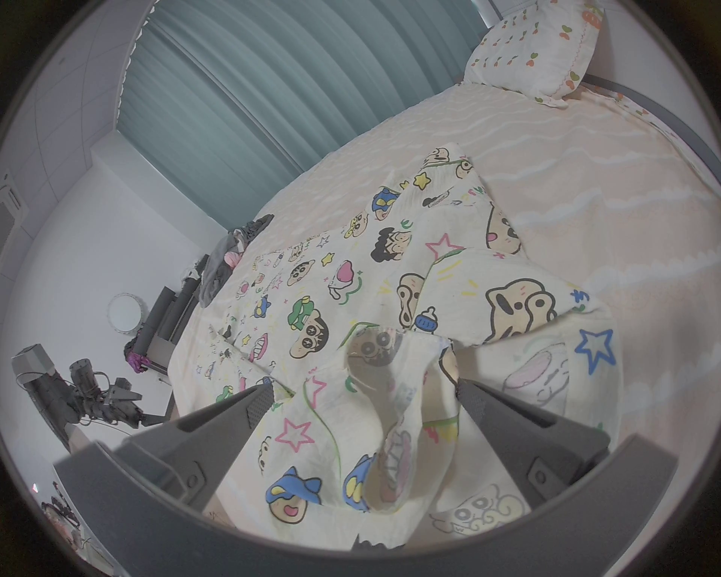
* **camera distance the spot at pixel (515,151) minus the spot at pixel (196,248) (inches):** -74
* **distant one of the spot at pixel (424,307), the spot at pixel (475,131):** spot at pixel (475,131)
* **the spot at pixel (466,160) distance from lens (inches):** 8
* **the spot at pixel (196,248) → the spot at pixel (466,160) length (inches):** 116
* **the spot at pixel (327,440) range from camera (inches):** 5
